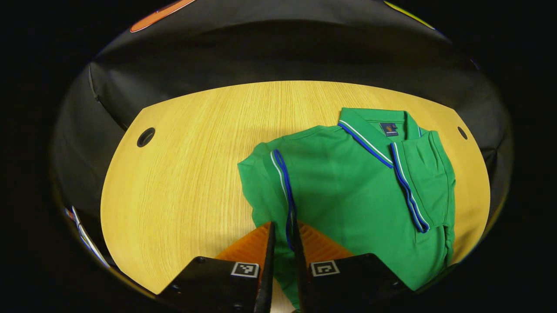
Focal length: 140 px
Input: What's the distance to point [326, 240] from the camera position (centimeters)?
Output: About 9.3 centimeters from the camera.
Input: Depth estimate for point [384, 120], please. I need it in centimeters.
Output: Somewhere near 20.1 centimeters.
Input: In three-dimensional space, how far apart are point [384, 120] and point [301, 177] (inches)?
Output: Roughly 8.2 inches in a straight line.
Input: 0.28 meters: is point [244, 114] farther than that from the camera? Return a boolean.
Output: false
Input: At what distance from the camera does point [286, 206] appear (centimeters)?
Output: Depth: 15.1 centimeters.
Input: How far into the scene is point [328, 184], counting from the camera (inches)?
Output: I'd say 6.3 inches.
